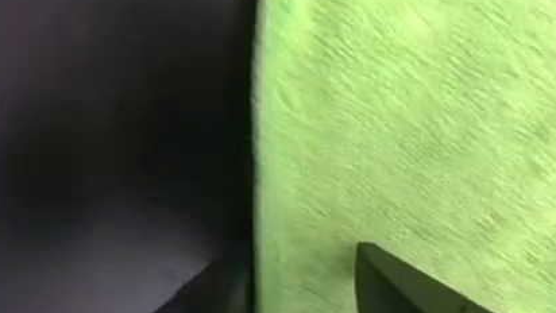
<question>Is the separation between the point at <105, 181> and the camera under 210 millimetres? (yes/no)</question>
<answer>yes</answer>
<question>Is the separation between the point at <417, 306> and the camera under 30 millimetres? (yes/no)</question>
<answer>no</answer>
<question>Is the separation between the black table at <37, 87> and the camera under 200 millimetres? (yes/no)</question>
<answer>yes</answer>
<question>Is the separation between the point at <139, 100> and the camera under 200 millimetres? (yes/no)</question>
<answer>yes</answer>
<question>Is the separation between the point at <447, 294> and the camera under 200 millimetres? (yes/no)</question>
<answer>yes</answer>
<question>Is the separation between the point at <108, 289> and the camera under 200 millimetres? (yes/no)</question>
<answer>yes</answer>
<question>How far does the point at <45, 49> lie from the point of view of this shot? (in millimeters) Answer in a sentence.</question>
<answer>It's about 91 millimetres away.</answer>
